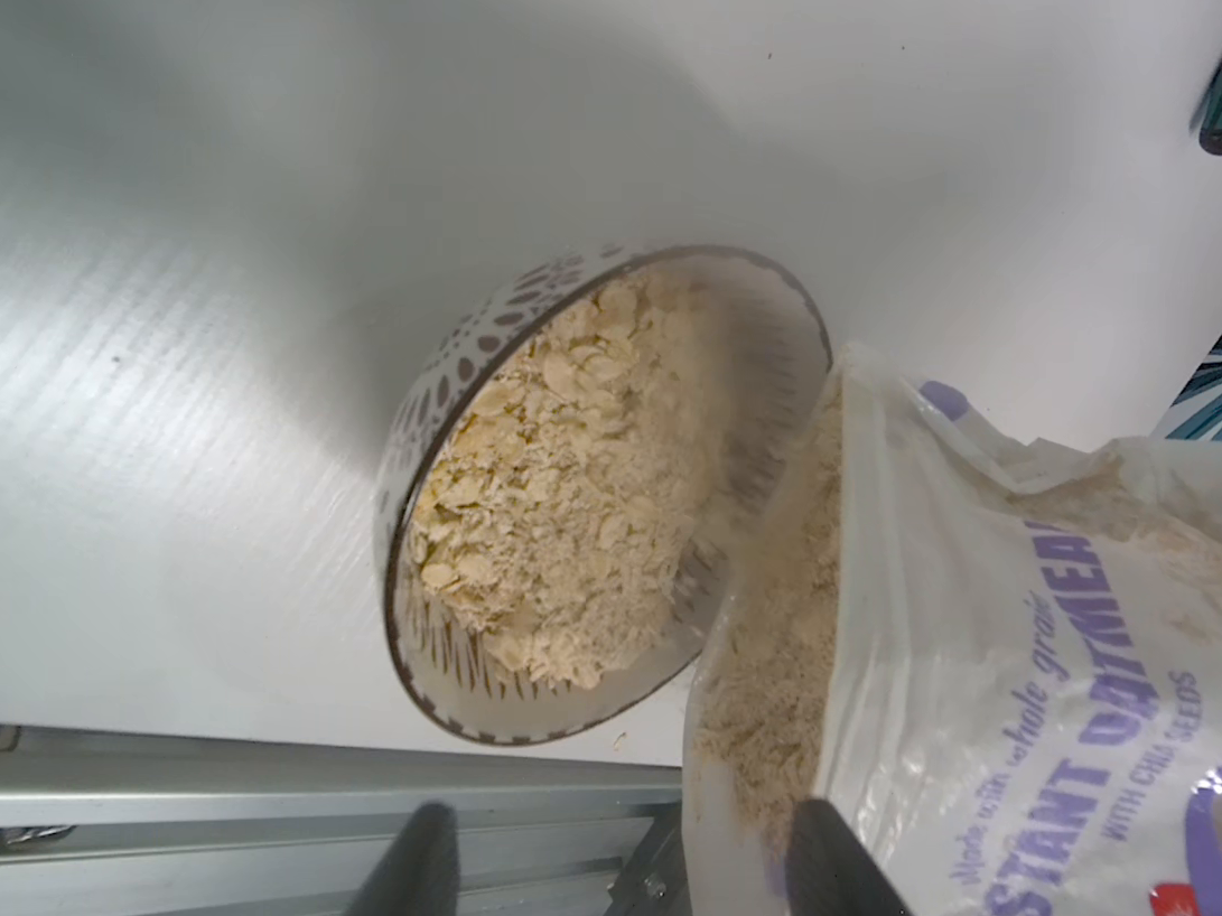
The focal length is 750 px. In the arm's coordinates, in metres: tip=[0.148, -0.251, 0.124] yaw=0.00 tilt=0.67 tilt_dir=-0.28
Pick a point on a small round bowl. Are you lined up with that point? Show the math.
Small round bowl: at (468, 694)
Where the gripper would land, going straight down: (316, 394)
Error right in the image ≈ 0.003 m
Error up in the image ≈ -0.046 m
Image right, in the arm's axes = (cos(yaw), sin(yaw)) = (cos(0.00), sin(0.00)) = (1.000, 0.000)
Image up, in the arm's axes = (-sin(yaw), cos(yaw)) = (0.000, 1.000)
Move = error right × image right + error up × image up = 0.003 × (1.000, 0.000) + (-0.046) × (0.000, 1.000) = (0.003, -0.046) m
Target = tip + move = (0.148, -0.251) + (0.003, -0.046) = (0.151, -0.297) m
Length of the move = √(0.003² + (-0.046)²) = 0.046 m
Lined up (within 0.02 m)? 0.046 ≥ 0.02, so no
